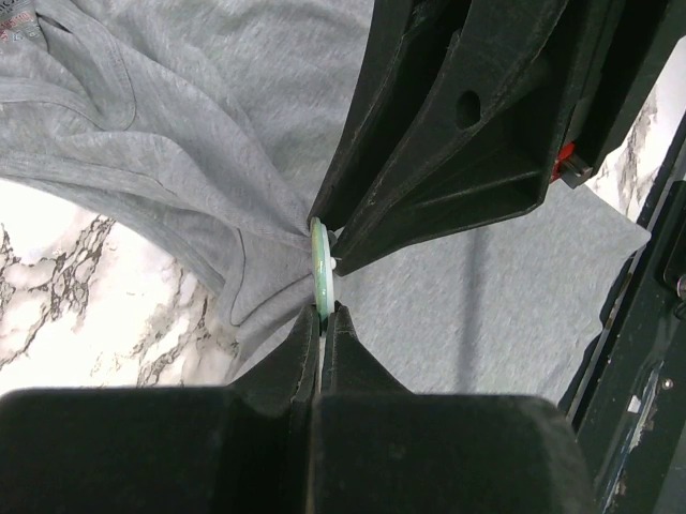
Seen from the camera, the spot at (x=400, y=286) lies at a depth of 316 millimetres.
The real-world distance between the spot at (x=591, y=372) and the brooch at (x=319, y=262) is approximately 354 millimetres.
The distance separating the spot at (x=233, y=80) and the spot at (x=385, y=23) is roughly 183 millimetres.
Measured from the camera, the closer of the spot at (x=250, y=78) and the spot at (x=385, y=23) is the spot at (x=385, y=23).
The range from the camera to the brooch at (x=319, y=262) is 146 millimetres.
